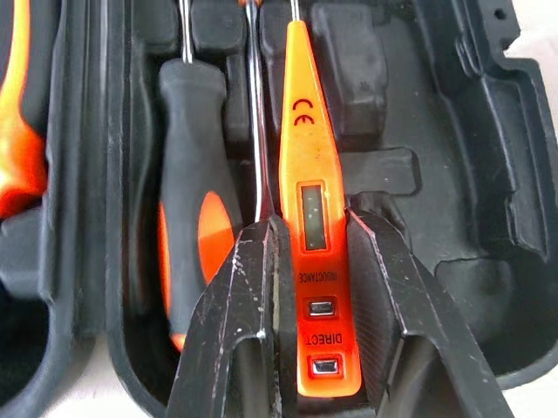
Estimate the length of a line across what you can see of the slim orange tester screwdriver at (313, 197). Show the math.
True size ≈ 1.7 cm
Opposite edges: (281, 201), (343, 195)
Apparent size = sqrt((343 - 281)^2 + (201 - 195)^2) = 62 px
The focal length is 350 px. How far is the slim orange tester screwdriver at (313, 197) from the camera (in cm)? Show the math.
Distance = focal length * true size / apparent size = 350 * 1.7 / 62 = 9.6 cm
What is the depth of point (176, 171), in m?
0.098
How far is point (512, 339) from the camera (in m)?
0.103
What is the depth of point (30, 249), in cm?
8.9
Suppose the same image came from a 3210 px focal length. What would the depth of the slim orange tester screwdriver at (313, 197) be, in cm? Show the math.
Distance = focal length * true size / apparent size = 3210 * 1.7 / 62 = 88.0 cm
